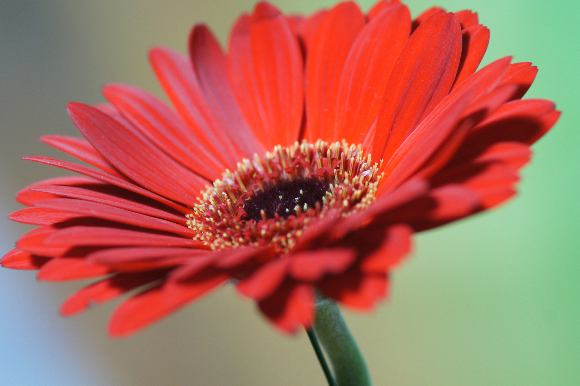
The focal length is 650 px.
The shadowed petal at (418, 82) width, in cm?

0.9

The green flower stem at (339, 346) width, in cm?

0.6

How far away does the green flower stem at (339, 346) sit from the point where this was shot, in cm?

9.5

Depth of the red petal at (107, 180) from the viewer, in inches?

4.0

